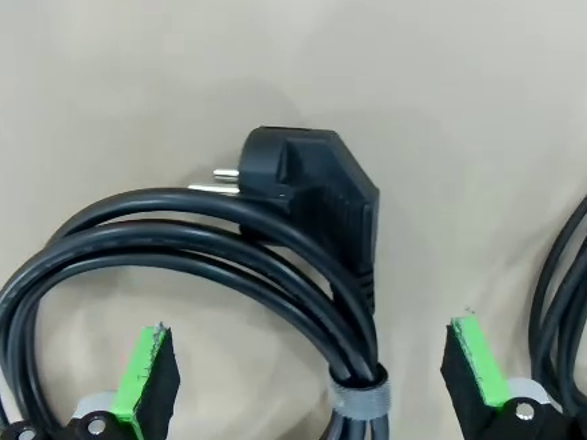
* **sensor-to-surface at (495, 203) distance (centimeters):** 17.0
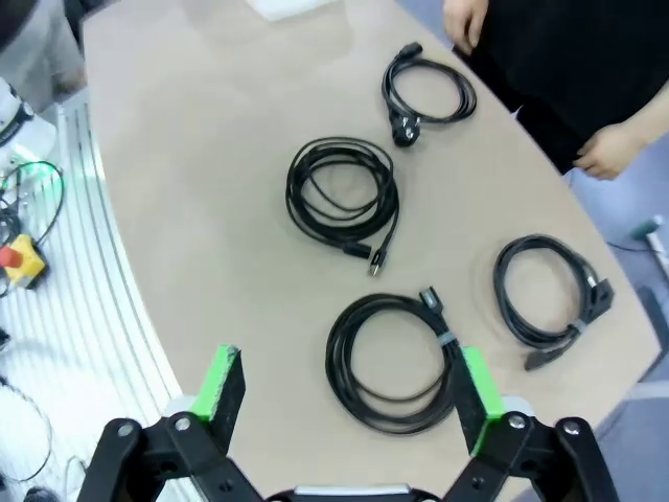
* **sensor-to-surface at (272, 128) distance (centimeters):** 50.9
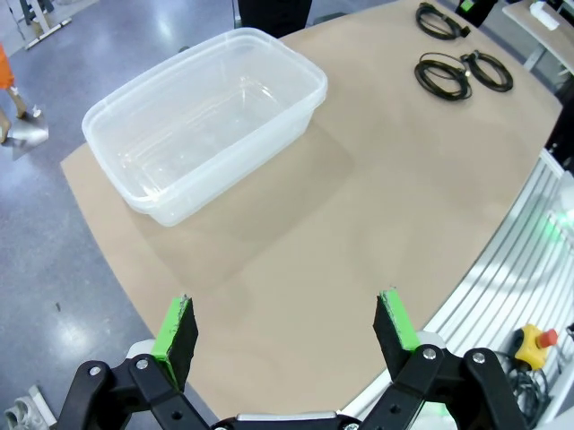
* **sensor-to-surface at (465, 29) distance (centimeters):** 74.3
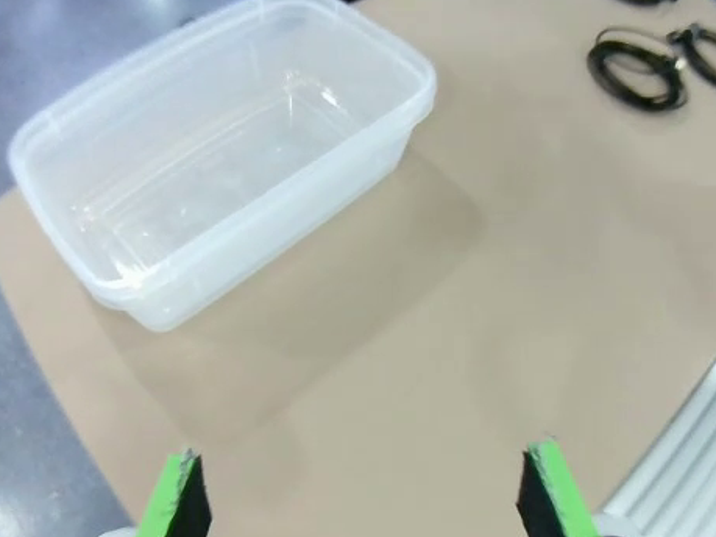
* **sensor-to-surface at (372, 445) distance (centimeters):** 42.1
